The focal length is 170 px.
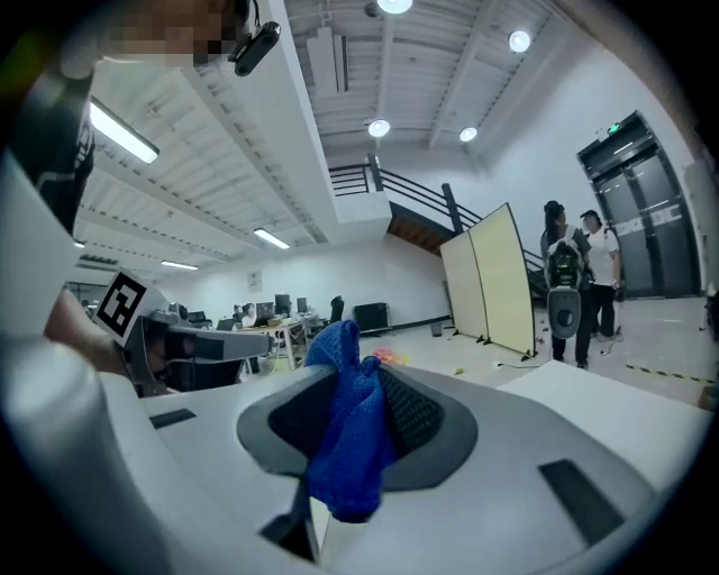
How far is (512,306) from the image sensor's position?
5.622 feet

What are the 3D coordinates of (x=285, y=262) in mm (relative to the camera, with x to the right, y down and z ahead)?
(-2072, -597, 4519)

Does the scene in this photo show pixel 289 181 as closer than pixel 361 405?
No

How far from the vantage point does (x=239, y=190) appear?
217.5cm

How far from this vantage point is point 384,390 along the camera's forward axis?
9.5cm

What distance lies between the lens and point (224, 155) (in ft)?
4.745

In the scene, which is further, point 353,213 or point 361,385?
point 353,213

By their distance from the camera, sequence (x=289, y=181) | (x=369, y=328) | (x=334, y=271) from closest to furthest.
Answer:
(x=289, y=181)
(x=369, y=328)
(x=334, y=271)

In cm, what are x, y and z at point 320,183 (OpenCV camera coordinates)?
(-49.5, -126.8, 194.3)

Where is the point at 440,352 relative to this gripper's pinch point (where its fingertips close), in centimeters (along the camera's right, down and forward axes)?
(126.7, 101.4, 227.9)

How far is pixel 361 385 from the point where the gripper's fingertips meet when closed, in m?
0.018

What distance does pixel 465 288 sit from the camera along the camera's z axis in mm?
2700

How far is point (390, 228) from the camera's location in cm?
441.6

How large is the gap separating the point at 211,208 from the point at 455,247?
14.636 ft

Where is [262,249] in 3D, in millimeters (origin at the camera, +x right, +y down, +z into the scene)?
(-2720, -939, 4316)

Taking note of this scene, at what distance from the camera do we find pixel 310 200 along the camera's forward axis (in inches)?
89.60

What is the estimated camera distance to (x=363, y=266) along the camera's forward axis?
4521mm

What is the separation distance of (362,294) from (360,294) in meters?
0.059

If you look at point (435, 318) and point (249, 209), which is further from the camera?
point (435, 318)

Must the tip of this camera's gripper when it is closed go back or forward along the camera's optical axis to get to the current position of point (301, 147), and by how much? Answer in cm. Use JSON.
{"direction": "forward", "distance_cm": 122.2}

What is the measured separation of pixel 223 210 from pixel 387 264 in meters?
3.948

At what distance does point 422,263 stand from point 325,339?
15.866 feet

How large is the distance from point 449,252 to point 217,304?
6400 mm

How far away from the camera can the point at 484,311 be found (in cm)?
228.6

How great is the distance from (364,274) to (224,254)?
172.68 inches

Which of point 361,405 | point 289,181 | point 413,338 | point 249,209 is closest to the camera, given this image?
point 361,405

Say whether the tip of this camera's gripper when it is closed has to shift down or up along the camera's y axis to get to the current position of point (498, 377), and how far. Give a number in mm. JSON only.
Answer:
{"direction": "down", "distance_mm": 915}
